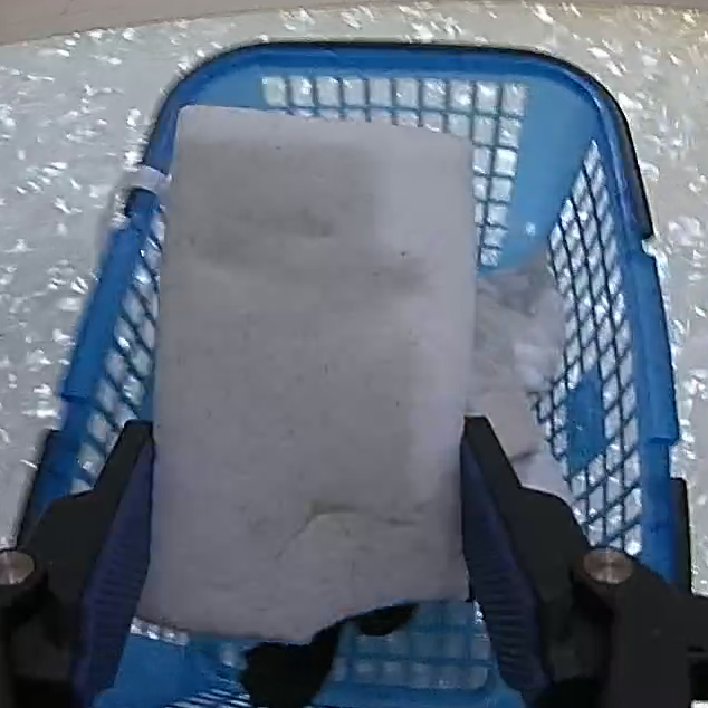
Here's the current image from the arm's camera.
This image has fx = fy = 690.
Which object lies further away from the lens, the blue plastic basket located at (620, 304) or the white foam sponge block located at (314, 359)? blue plastic basket
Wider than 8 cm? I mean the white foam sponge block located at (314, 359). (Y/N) N.
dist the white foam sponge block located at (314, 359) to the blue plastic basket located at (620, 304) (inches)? 5.4
